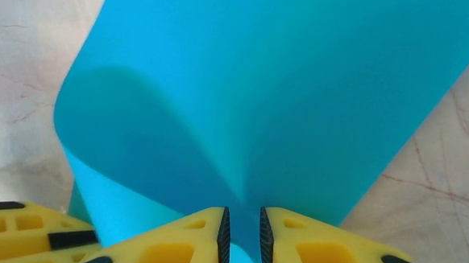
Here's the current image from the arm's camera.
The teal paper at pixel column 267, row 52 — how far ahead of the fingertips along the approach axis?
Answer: 1.0 centimeters
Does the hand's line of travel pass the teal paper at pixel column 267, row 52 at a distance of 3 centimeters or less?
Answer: no
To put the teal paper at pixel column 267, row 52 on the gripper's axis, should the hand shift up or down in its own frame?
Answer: up
